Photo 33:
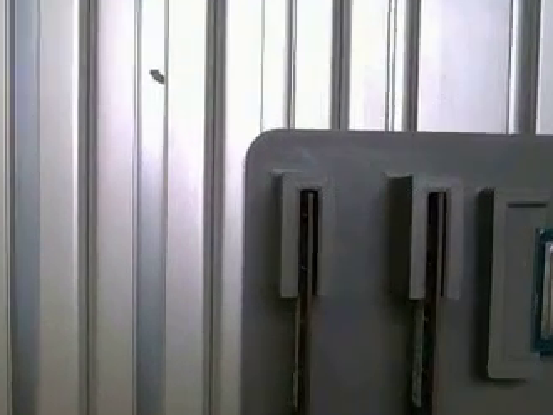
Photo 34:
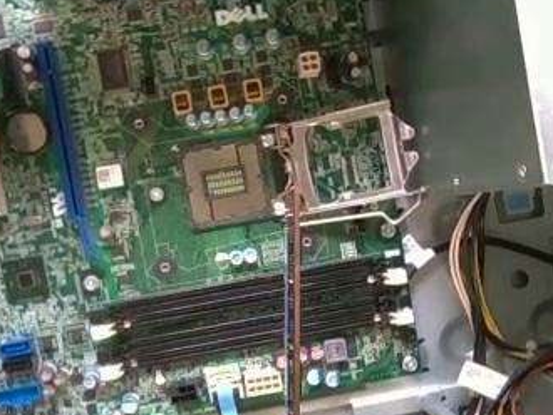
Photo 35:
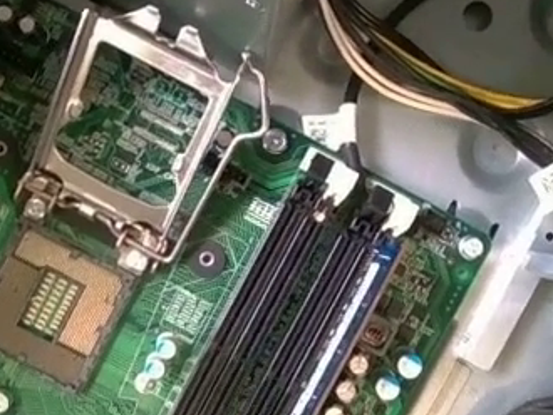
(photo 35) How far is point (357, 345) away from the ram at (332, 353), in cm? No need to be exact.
2 cm
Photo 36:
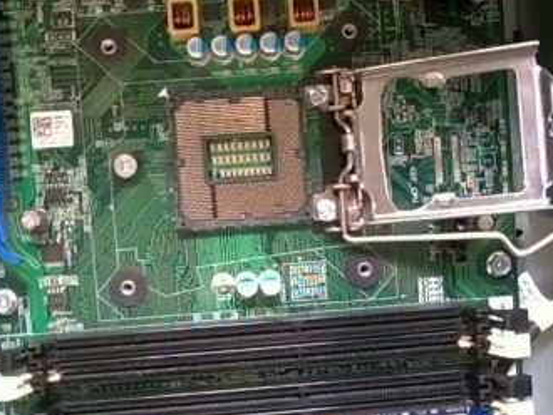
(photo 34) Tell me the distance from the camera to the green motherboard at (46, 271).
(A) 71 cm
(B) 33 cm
B
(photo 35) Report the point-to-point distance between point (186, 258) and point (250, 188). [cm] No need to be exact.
3 cm
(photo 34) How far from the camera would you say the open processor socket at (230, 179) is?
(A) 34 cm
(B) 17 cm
A
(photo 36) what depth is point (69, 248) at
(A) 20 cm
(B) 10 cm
A
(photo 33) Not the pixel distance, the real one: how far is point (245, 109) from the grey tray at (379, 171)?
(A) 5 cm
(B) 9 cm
A
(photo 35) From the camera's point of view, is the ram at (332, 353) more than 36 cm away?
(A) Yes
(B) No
B
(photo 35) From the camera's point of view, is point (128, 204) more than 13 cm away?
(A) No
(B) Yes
B
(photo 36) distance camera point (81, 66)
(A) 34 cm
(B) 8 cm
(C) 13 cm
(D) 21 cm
D
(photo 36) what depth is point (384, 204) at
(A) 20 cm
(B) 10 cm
A
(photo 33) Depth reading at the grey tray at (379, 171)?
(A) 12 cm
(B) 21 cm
B
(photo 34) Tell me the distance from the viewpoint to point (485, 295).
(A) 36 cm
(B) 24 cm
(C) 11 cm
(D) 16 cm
A
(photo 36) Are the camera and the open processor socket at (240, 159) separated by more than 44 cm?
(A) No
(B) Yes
A
